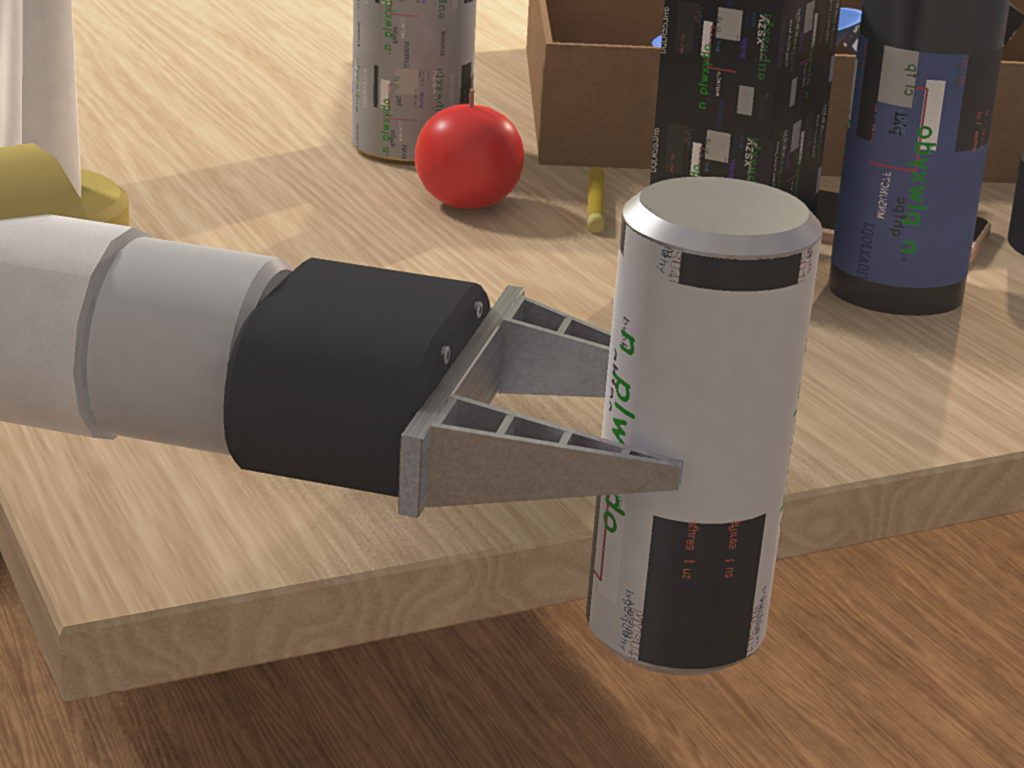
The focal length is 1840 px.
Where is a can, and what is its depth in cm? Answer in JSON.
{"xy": [705, 411], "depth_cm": 48.5}
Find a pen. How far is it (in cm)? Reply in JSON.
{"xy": [596, 201], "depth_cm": 103.7}
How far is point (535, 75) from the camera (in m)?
1.226
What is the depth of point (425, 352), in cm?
49.8
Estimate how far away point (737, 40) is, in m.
0.885
